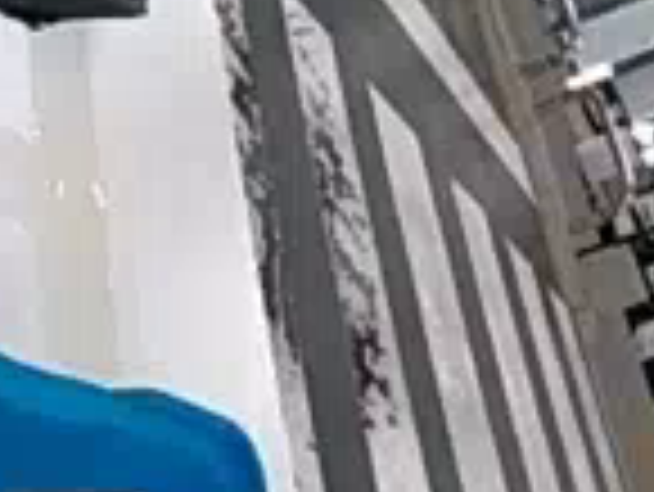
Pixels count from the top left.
Query: From where this photo was taken, how far away is pixel (552,182)?
Result: around 7.37 m
Query: Estimate the true distance between pixel (218,453) and pixel (313,408).
Result: around 2.15 m
Query: Tell me the distance between pixel (520,191) and pixel (552,182).
Result: around 0.56 m
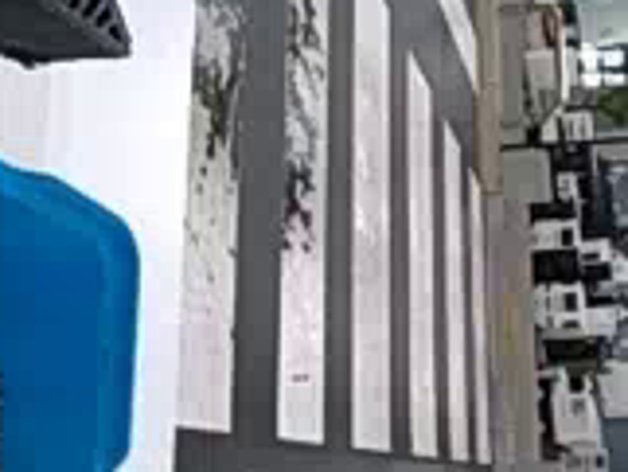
Query: From where this photo was taken, how far away is pixel (274,329)?
Result: around 2.74 m
Query: Estimate the true distance between pixel (442,48) and pixel (274,329).
Result: around 3.65 m
Query: Tell me the distance between pixel (204,29) and pixel (626,1).
Result: around 6.87 m
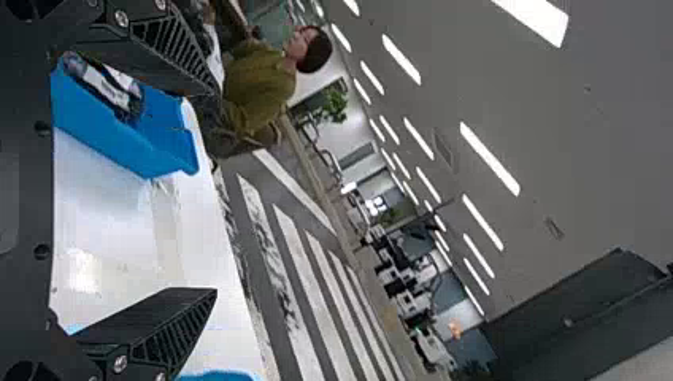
Query: From where this photo was taken, how far away is pixel (251,316)?
Result: around 2.24 m
Query: Estimate the true distance between pixel (330,170) and pixel (251,316).
Result: around 6.42 m
Query: Tell me the distance between pixel (397,43) and pixel (370,111).
Result: around 2.68 m
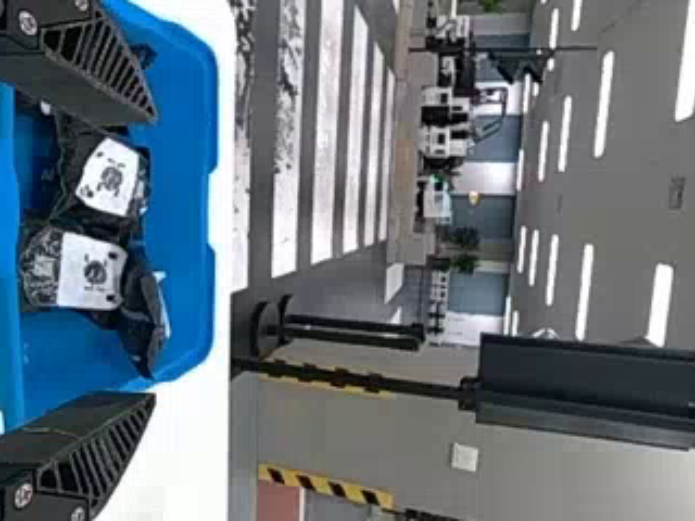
Query: From where this photo was taken, how far away is pixel (448,480)?
Result: around 2.50 m
Query: Estimate the true distance between pixel (654,389) and pixel (448,480).
Result: around 1.27 m
Query: Tell me the distance between pixel (346,48) and pixel (77,194).
Result: around 4.08 m
